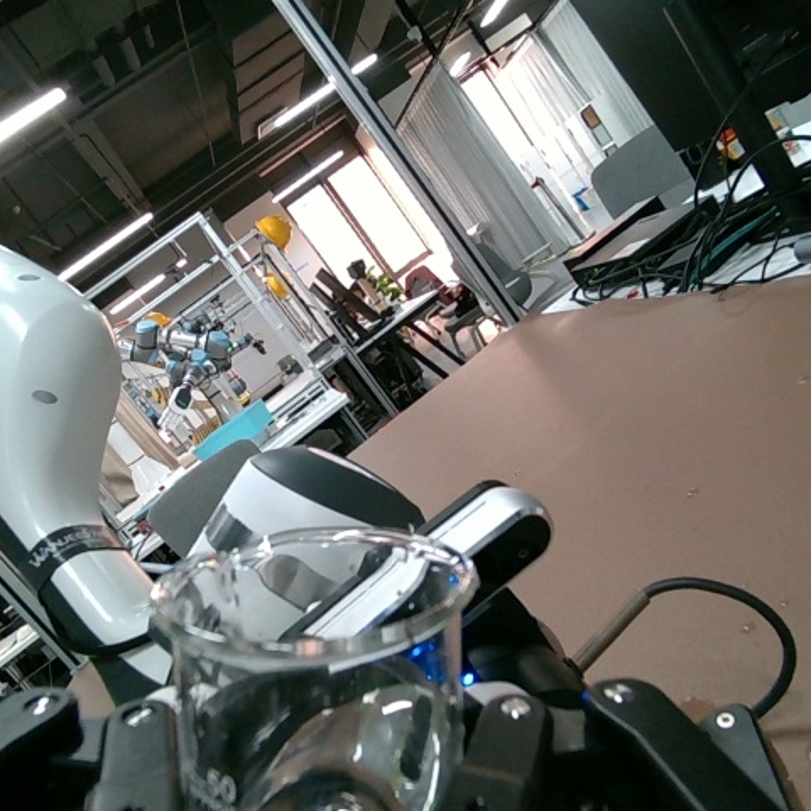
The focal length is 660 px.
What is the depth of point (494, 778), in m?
0.09
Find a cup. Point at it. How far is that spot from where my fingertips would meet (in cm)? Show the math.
Where the fingertips would meet: pixel (345, 646), depth ≈ 16.4 cm
Cup: pixel (353, 727), depth ≈ 10.0 cm
Ahead = object depth - fingertip depth = 10.0 - 16.4 = -6.4 cm
Right of the fingertips ≈ 0.5 cm
Down from the fingertips ≈ -1.1 cm
Distance = sqrt(ahead^2 + right^2 + down^2) = sqrt((-6.4)^2 + 0.5^2 + (-1.1)^2) = 6.5 cm
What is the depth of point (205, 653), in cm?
9.9
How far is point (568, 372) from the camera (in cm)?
91.8
